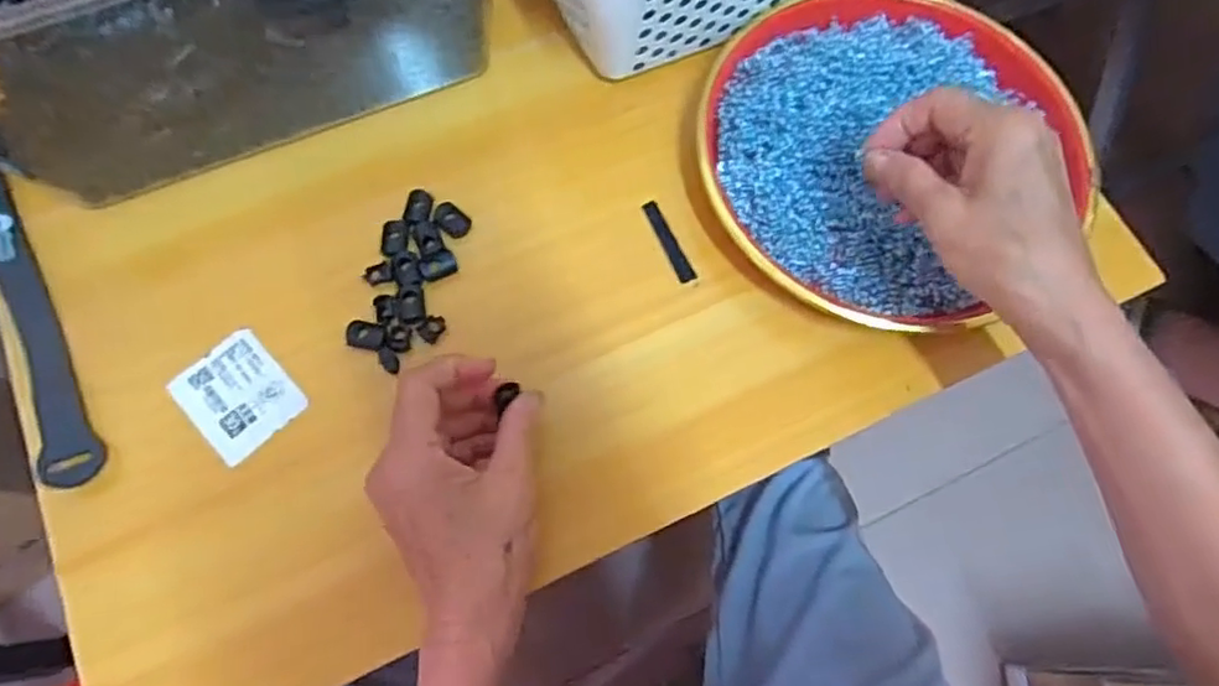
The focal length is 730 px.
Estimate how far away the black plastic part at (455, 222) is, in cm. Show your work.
Endpoints: (436, 206), (467, 234)
True span ≈ 2.3 cm
Apparent span = sqrt((467 - 436)^2 + (234 - 206)^2) = 42 px
Depth = focal length * true span / apparent span = 730 * 2.3 / 42 = 40.0 cm
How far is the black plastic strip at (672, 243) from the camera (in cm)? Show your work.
Endpoints: (648, 202), (690, 282)
True span ≈ 5.2 cm
Apparent span = sqrt((690 - 648)^2 + (282 - 202)^2) = 90 px
Depth = focal length * true span / apparent span = 730 * 5.2 / 90 = 42.2 cm
